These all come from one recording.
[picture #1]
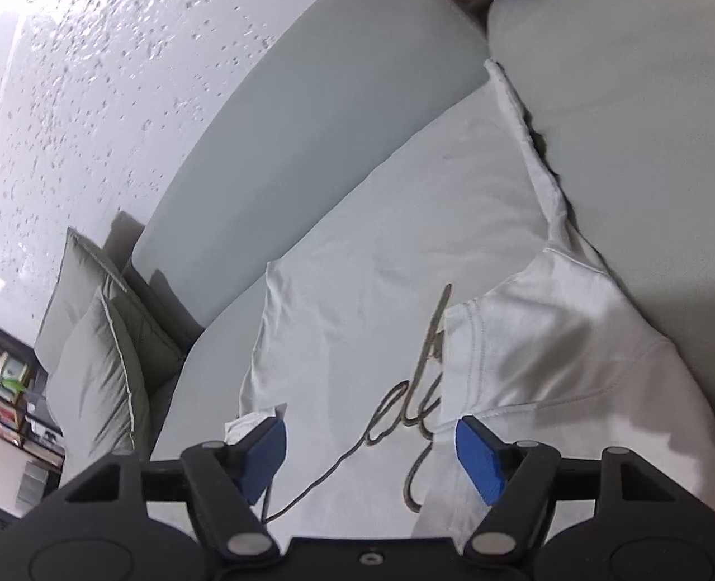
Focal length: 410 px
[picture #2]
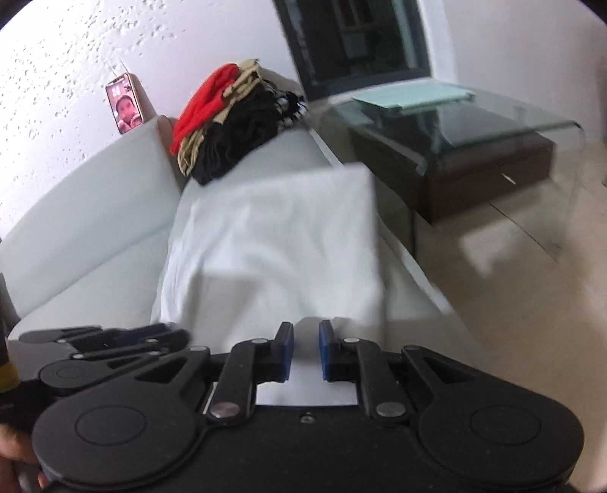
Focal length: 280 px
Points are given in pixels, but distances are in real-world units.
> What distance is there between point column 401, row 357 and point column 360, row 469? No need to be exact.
2 inches.
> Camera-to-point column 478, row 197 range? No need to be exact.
17 inches.
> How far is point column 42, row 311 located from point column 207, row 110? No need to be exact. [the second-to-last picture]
44 inches.
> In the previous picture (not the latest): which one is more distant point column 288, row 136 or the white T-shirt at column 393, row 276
Point column 288, row 136.
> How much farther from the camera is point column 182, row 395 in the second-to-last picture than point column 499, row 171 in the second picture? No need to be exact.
12 inches.
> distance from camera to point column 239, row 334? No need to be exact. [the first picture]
24 inches.
